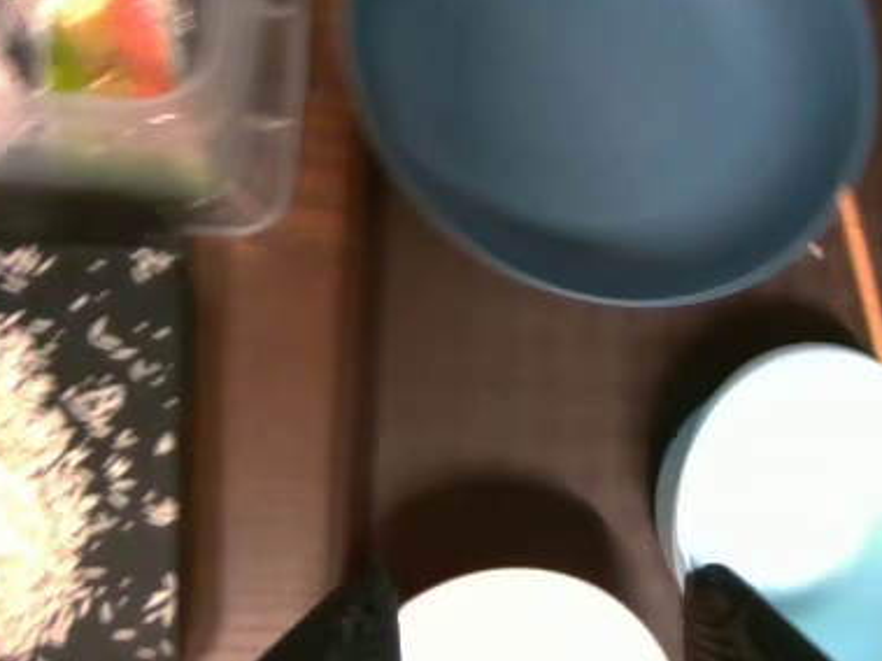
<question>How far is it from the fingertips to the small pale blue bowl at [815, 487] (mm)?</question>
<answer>239 mm</answer>
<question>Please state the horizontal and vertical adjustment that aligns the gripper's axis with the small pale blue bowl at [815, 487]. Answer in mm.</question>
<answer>right by 114 mm, down by 116 mm</answer>
